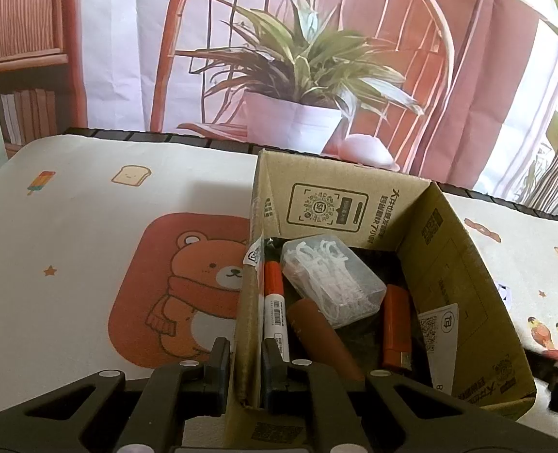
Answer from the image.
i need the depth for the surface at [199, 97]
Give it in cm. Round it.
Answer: Roughly 49 cm.
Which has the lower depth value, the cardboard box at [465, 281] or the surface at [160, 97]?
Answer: The cardboard box at [465, 281].
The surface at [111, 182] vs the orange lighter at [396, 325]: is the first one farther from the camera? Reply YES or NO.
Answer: YES.
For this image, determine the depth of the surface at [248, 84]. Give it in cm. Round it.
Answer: Roughly 48 cm.
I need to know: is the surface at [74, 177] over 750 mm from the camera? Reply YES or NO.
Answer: NO.
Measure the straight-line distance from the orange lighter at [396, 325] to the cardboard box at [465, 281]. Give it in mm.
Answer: Roughly 63 mm.
